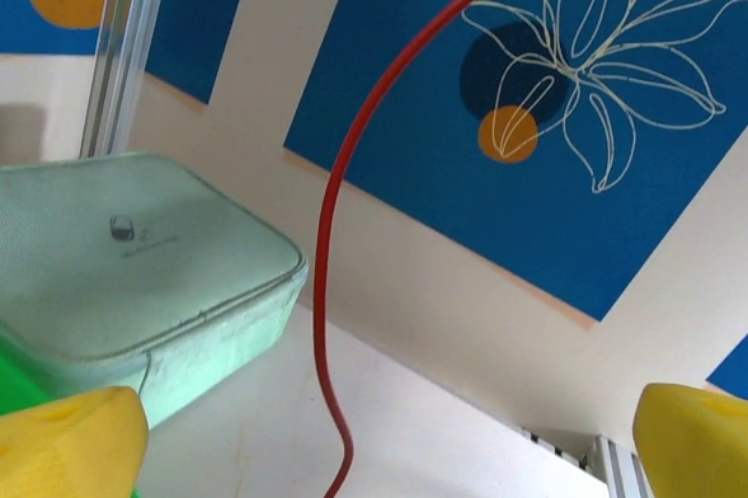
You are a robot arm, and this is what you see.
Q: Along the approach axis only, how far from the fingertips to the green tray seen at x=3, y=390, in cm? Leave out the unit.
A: 11.7
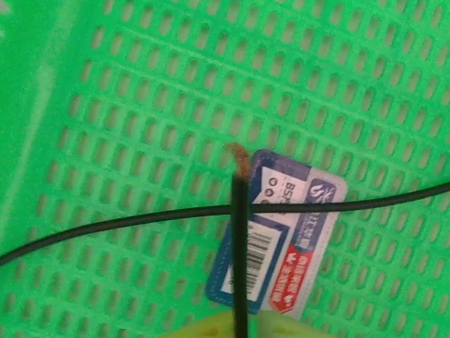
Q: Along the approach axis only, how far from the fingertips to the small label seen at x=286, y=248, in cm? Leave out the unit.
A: 3.5
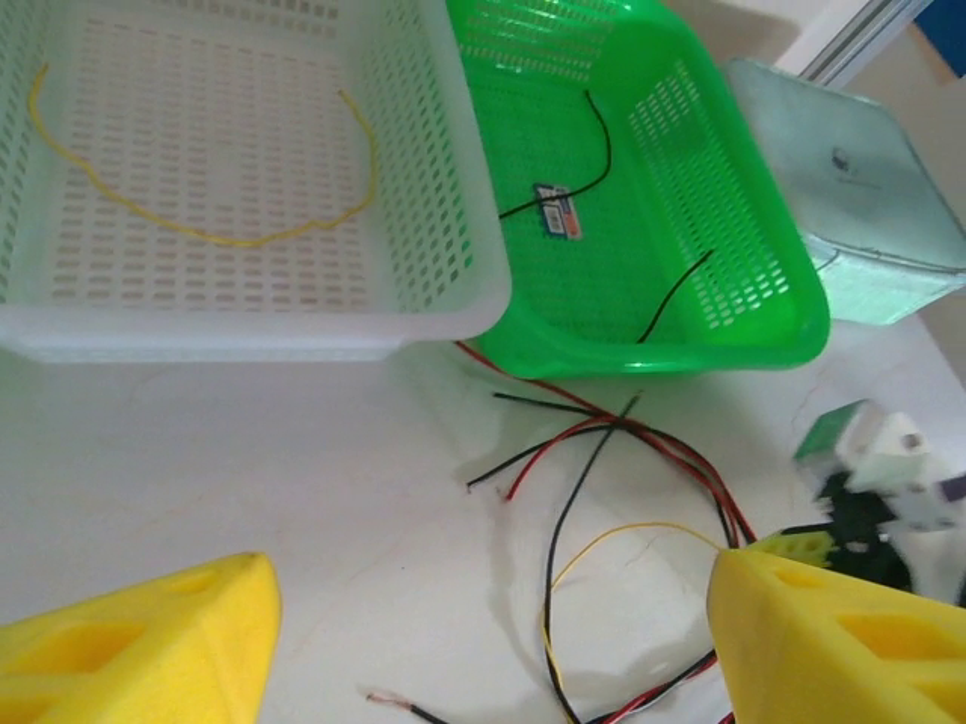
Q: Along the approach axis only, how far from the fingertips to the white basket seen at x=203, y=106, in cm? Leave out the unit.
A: 36.5
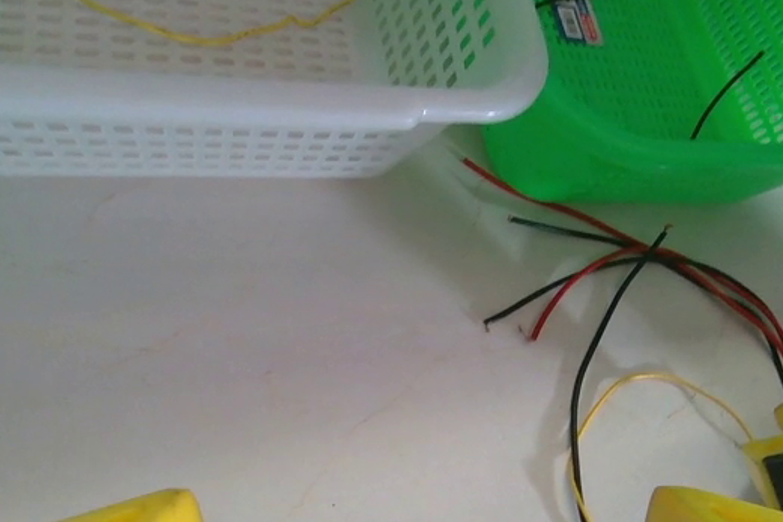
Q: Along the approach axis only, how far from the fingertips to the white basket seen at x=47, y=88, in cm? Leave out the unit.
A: 10.5
